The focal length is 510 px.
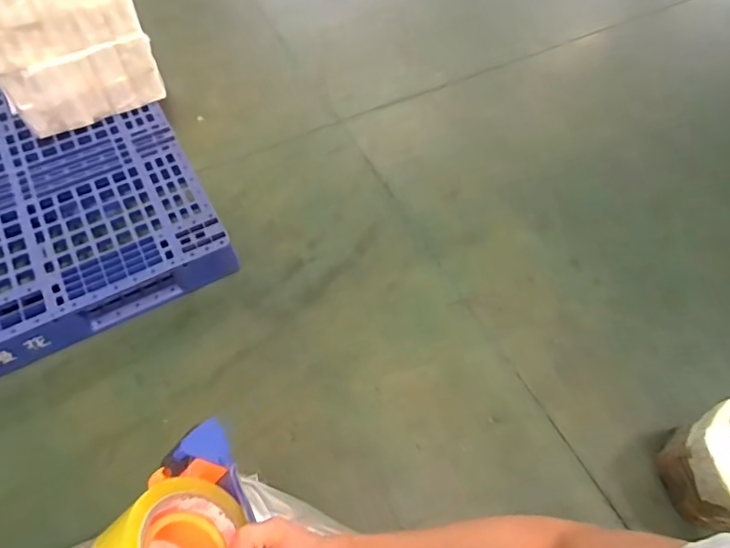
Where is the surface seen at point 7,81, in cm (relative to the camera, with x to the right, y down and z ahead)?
(-108.9, -59.0, 165.6)

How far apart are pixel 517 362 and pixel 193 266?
3.329 ft

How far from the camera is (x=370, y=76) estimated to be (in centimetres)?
225.5

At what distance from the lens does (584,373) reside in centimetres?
142.3

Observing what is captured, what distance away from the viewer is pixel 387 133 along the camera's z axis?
2006 mm

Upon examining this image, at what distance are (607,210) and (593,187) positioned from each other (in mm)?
111

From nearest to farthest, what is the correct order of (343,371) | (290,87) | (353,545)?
(353,545), (343,371), (290,87)

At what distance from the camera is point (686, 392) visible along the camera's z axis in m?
1.33

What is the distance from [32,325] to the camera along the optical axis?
1492 millimetres

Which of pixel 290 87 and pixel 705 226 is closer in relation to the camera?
pixel 705 226

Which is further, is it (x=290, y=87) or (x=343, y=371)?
(x=290, y=87)

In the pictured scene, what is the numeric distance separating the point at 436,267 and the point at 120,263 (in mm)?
983

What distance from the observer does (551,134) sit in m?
1.89

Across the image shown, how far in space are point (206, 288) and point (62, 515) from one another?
69.5 cm

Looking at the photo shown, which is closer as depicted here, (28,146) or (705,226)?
(705,226)

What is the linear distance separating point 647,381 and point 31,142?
2.14 metres

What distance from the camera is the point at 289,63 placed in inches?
89.22

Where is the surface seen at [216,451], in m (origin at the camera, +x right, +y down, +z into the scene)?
(-0.125, 0.152, 0.444)

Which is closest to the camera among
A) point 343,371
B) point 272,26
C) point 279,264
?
point 343,371

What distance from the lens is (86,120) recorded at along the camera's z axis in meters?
1.85

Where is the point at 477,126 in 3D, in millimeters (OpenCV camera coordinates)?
(445, -580, 1963)

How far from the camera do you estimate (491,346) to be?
1463 mm

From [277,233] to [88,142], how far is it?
73.5 cm
